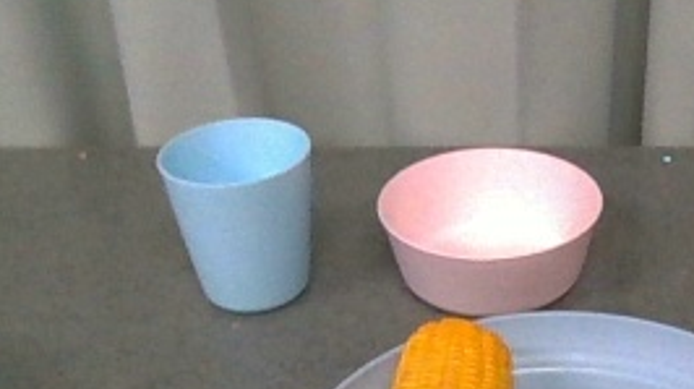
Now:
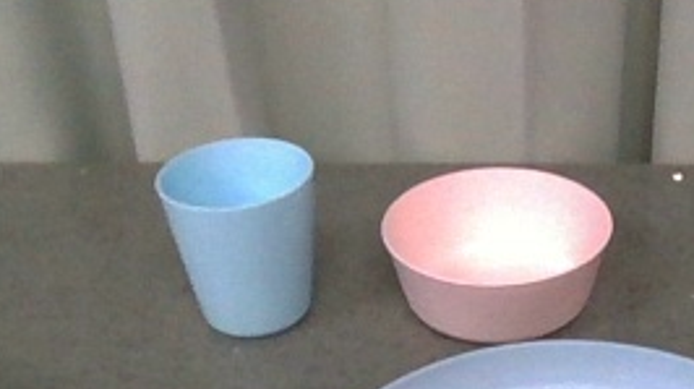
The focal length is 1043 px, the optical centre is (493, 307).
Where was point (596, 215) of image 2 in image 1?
[587, 194]
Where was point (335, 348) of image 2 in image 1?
[332, 323]
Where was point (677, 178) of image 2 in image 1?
[666, 160]
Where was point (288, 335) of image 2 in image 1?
[286, 310]
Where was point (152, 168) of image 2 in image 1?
[151, 151]
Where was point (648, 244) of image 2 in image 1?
[638, 222]
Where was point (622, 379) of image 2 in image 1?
[612, 349]
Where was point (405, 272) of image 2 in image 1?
[401, 249]
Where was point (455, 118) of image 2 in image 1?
[448, 103]
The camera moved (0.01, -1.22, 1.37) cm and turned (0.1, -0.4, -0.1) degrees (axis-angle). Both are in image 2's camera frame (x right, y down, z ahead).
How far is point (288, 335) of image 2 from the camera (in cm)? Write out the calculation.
In image 1: (286, 310)
Lens distortion: small
Without the rotation = (286, 310) rotated by (-0.1, 0.4, 0.1) degrees = (294, 311)
Shift in y = 311 - 335 = -24 px
Pixels from centre = 311 - 307 = 4 px
Depth = (focal length · move down - pixels from centre · move ahead) / shift = (1043 · (-1.22) - 4 · 1.37) / (-24) = (-1272.46 - 5.48) / (-24) = -1277.94 / (-24) = 53.2 cm
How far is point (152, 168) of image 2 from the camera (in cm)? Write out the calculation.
In image 1: (151, 151)
Lens distortion: small
Without the rotation = (151, 151) rotated by (-0.1, 0.4, 0.1) degrees = (159, 153)
Shift in y = 153 - 168 = -15 px
Pixels from centre = 153 - 307 = -154 px
Depth = (focal length · move down - pixels from centre · move ahead) / shift = (1043 · (-1.22) - (-154) · 1.37) / (-15) = (-1272.46 - (-210.98)) / (-15) = -1061.48 / (-15) = 70.8 cm
